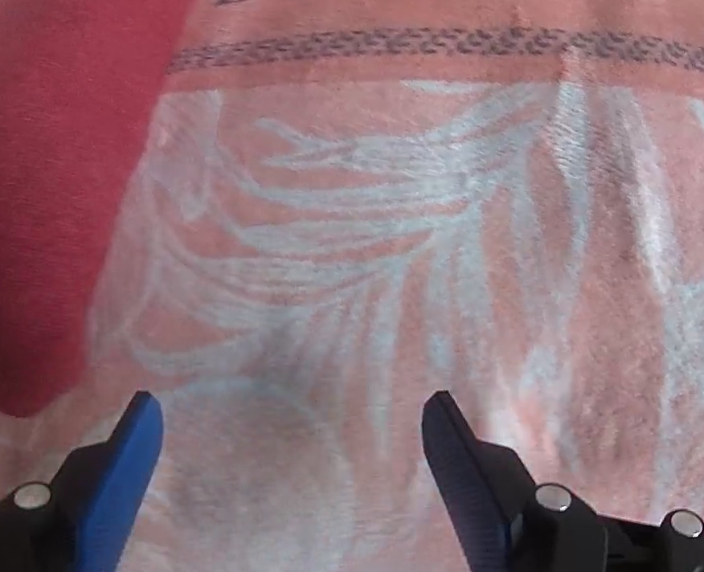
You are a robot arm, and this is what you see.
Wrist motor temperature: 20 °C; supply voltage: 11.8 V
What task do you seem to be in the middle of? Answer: I may be about to handle the fabric below me, but my open gripper isn't holding anything between its fingertips, so the exact task isn't clear.
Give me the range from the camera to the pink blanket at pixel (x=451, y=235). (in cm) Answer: Approximately 14.8 centimeters.
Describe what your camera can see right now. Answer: I see a soft, pinkish-orange cloth with pale leaf-like shapes and a dark braided-looking band near the top. Plain red fabric covers the upper left, and the two fingers of my gripper reach in from the bottom, dark with some blue on the left one.
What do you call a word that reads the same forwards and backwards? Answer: A palindrome.
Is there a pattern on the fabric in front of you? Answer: Yes, the fabric has a pattern on it.
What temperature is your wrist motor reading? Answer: My wrist motor is reading 20 °C.
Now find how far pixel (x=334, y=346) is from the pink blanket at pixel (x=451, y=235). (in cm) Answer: Approximately 4.9 centimeters.
